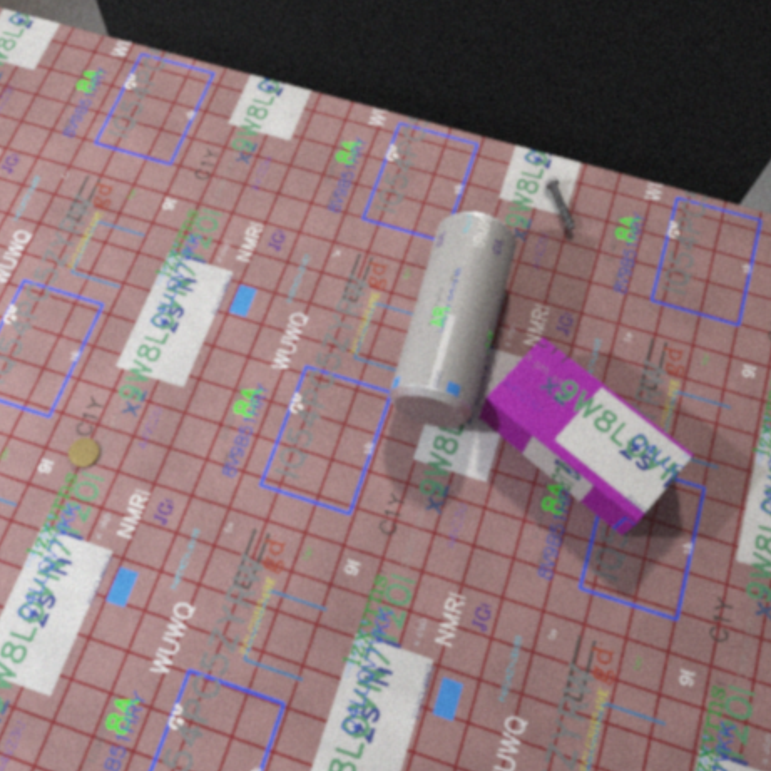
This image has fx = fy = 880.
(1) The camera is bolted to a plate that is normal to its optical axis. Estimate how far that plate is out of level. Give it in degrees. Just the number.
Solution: 23
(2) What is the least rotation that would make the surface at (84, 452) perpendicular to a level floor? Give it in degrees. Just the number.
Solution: 90
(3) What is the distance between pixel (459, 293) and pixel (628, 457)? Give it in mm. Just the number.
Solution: 142
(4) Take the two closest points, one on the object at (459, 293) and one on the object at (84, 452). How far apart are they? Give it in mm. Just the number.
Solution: 190
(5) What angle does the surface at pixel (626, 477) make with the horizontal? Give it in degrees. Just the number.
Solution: 0
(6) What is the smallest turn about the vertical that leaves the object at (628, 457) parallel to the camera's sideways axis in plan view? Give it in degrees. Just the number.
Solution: 42
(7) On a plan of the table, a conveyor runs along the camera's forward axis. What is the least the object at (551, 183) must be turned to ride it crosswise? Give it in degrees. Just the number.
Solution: 73
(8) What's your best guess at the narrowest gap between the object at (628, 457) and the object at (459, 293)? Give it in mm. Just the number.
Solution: 5
